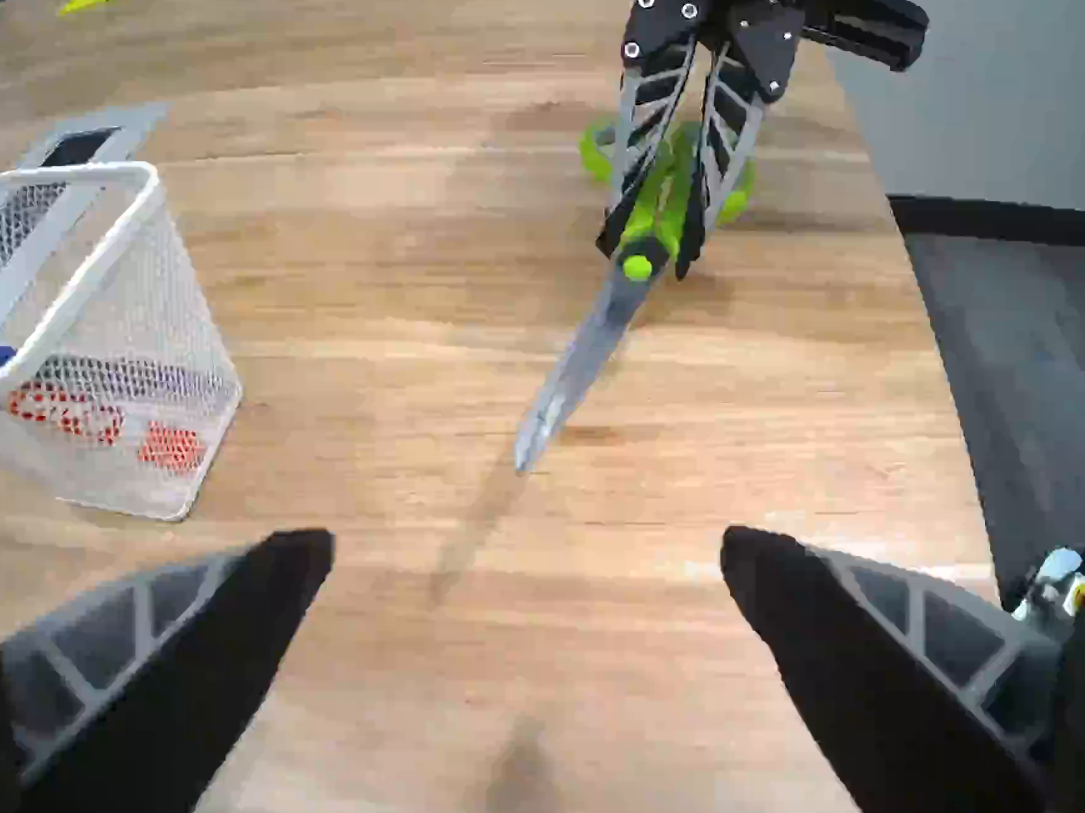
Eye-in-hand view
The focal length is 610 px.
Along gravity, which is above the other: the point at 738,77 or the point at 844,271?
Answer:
The point at 738,77
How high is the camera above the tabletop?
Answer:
Around 21.2 cm
